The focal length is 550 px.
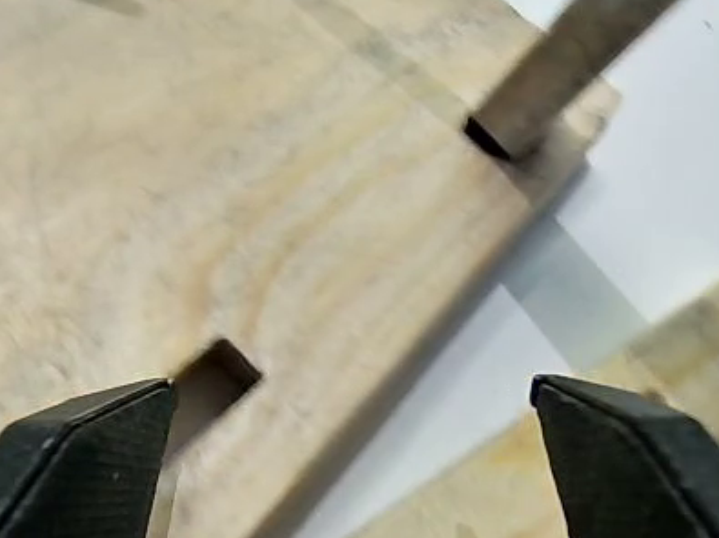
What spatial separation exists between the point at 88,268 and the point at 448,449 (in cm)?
9.9

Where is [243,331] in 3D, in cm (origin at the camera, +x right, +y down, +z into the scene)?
(-2.5, 1.4, 12.0)

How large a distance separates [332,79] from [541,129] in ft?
0.203

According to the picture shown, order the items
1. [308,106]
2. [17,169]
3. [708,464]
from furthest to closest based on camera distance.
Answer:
[308,106], [17,169], [708,464]

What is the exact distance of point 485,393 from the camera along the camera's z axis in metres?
0.159

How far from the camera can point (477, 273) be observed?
0.150m

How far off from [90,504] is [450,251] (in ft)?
0.350

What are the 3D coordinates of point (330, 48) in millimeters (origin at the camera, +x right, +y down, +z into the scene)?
(-9, -65, 178)

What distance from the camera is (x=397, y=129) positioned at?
0.548 ft

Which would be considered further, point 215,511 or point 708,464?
point 215,511

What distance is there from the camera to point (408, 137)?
0.167 m

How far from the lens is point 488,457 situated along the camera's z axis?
128mm

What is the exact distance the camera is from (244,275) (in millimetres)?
127

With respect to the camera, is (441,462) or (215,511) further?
(441,462)

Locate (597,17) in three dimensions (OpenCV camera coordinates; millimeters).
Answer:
(56, -58, 140)

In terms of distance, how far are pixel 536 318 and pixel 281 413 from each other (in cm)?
10.1

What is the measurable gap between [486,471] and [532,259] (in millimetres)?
90

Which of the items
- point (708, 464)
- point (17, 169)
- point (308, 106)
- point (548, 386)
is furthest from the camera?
point (308, 106)

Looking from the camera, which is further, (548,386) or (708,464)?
(548,386)

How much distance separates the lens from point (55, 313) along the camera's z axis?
11.1cm

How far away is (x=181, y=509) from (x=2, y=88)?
107 millimetres

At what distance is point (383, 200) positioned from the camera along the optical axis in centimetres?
15.1

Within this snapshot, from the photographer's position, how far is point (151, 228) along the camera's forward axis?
128 millimetres
